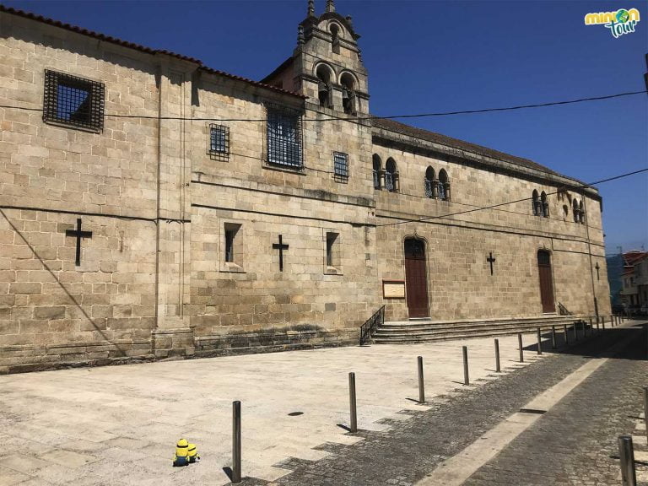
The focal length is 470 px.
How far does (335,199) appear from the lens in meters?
18.7

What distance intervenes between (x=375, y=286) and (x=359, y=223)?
2.69 m

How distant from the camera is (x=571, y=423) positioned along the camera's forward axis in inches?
257

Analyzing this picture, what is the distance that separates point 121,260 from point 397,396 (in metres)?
8.77

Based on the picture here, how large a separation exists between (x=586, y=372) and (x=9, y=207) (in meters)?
14.5

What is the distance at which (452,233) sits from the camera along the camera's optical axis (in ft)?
79.4

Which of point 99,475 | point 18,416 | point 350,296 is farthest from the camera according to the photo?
point 350,296

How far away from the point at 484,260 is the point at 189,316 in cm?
1679

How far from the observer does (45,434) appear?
597 cm

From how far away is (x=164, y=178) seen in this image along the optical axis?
46.8ft

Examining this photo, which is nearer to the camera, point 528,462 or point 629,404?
point 528,462

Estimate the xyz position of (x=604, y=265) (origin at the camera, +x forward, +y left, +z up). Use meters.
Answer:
(34.47, -20.38, -1.62)

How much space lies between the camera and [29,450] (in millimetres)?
5340

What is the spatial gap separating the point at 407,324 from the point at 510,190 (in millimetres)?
12631

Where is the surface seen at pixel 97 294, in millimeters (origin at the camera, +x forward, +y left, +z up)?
(12766, 6095, -1373)

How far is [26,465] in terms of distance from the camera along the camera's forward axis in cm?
486

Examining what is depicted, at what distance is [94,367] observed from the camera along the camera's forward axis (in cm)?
1234

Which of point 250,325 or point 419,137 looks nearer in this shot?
point 250,325

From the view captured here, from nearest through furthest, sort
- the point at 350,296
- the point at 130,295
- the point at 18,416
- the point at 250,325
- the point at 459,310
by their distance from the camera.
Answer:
the point at 18,416 → the point at 130,295 → the point at 250,325 → the point at 350,296 → the point at 459,310

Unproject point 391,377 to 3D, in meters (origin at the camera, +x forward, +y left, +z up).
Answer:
(10.53, -1.51, -2.99)

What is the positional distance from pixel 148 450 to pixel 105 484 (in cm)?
98

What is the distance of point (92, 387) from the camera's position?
9227 mm

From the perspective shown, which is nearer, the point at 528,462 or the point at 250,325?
the point at 528,462
